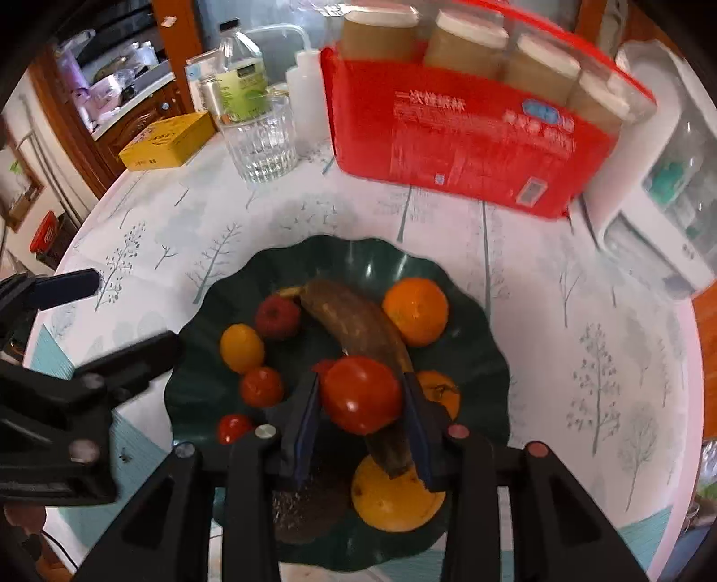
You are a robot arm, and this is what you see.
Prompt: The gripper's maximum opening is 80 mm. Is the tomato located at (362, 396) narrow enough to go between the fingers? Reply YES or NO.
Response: YES

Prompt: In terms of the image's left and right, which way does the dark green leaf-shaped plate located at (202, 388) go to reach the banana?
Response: right

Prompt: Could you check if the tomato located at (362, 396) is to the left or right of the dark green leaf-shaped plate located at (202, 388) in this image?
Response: right

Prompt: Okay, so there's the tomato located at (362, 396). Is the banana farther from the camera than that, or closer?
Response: farther

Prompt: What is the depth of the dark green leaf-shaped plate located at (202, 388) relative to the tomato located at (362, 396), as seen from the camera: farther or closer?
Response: farther

